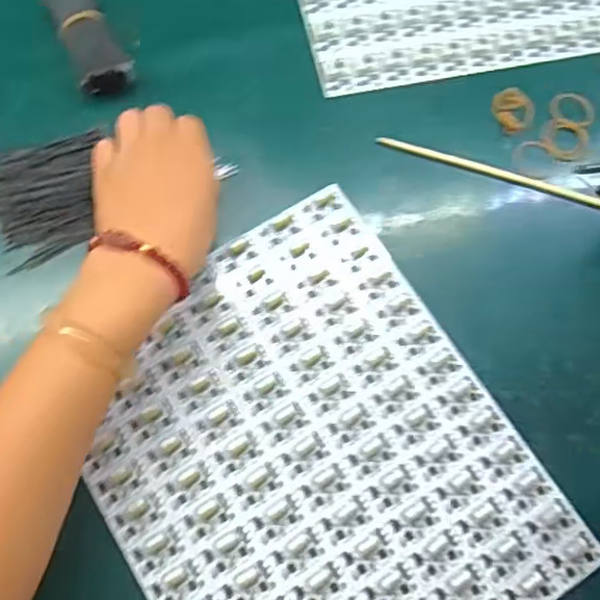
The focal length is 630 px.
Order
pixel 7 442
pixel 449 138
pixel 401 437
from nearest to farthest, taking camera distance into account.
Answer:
1. pixel 7 442
2. pixel 401 437
3. pixel 449 138

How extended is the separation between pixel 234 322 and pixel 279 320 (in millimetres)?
30

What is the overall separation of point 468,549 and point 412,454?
0.062 meters

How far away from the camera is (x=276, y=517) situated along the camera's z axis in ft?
1.253

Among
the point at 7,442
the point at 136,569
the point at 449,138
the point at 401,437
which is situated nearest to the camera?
the point at 7,442

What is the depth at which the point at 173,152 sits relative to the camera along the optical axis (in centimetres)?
37.3

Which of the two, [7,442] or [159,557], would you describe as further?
[159,557]

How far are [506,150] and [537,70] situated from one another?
0.079 meters

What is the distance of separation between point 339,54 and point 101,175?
8.39 inches

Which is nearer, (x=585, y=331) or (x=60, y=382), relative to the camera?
(x=60, y=382)

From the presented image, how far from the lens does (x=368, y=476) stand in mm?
396

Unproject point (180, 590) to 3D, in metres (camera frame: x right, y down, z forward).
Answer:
(-0.071, 0.170, 0.364)

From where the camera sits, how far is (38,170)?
1.382 ft

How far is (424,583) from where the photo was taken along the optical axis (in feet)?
1.252

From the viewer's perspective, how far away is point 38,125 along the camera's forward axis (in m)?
0.439

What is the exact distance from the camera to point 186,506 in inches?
14.87

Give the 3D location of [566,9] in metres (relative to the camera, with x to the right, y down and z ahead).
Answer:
(0.204, -0.225, 0.515)

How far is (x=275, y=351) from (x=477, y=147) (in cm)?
21.2

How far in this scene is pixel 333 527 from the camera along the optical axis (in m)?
0.384

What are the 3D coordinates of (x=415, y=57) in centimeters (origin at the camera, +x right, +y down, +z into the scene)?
(8.5, -18.3, 48.9)

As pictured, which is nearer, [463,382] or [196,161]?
[196,161]

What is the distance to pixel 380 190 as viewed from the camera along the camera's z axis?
45.7 centimetres

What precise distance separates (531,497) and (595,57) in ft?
1.091
